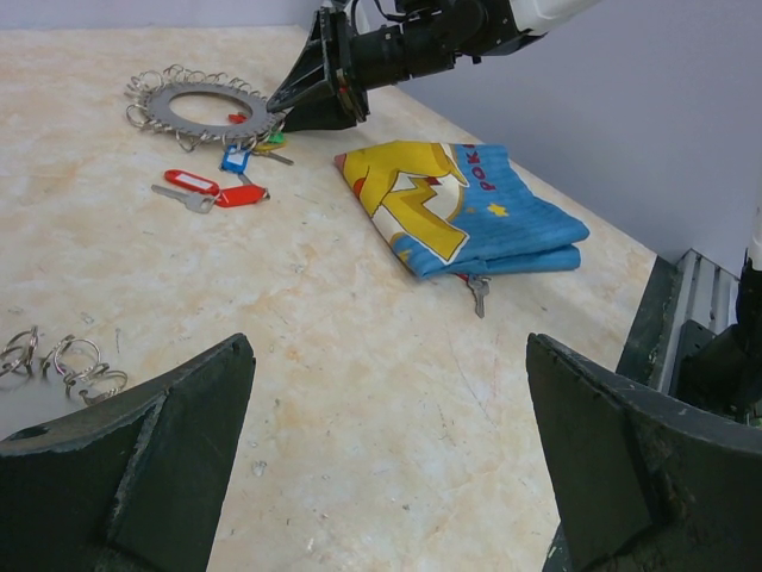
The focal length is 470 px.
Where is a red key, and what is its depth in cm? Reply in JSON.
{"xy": [183, 179], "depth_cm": 41.2}
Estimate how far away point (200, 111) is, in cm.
51.0
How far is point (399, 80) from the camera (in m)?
0.499
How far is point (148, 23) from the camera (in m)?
0.611
